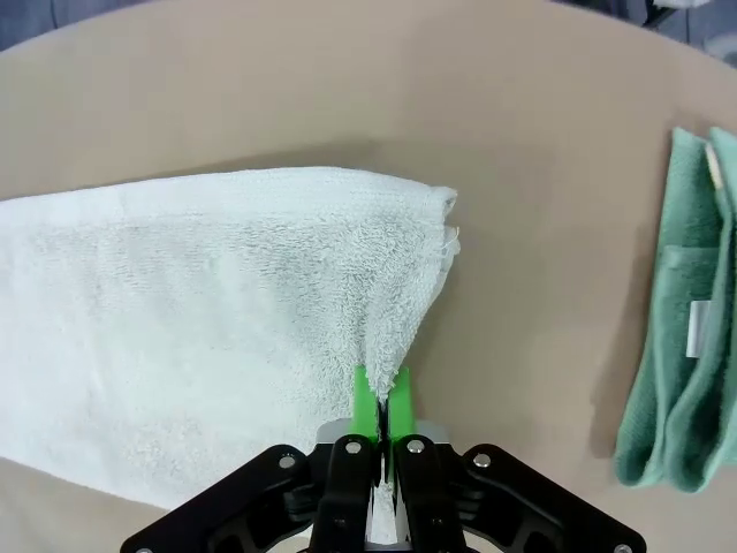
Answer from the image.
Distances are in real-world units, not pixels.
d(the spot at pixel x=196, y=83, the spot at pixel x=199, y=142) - 27 mm
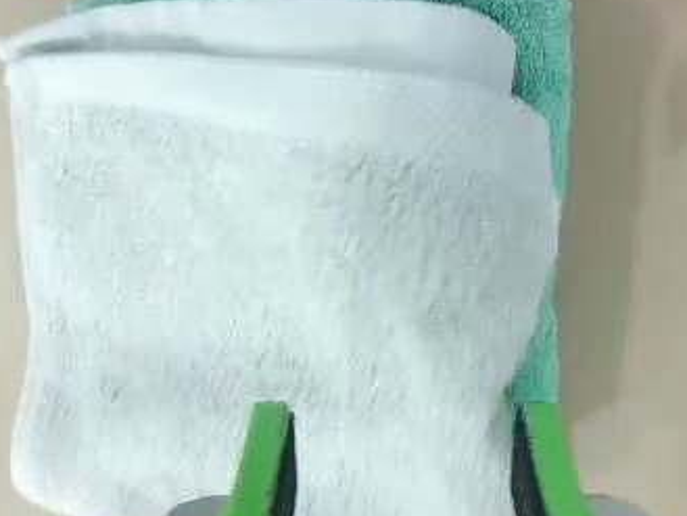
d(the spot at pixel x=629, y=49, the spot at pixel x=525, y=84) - 40 mm
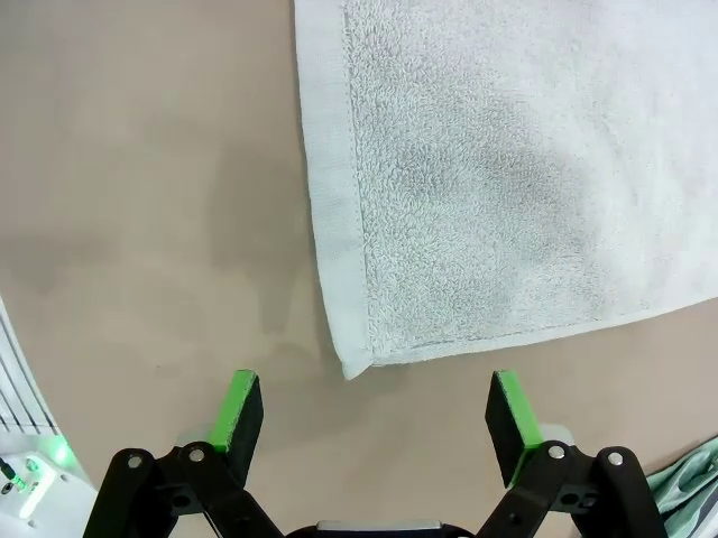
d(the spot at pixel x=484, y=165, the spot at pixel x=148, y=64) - 136 mm
